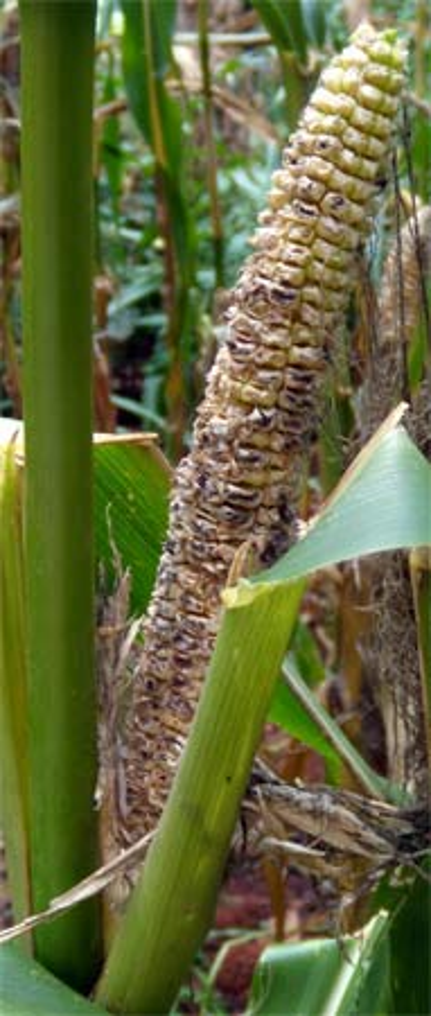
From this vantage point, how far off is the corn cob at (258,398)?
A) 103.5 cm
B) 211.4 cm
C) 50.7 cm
C
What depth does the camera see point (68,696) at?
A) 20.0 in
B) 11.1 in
A
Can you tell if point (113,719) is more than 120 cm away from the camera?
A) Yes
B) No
B
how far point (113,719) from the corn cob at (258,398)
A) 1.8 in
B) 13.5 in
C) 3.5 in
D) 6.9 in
C
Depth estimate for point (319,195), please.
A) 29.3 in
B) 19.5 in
B
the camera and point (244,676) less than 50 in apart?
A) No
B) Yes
B
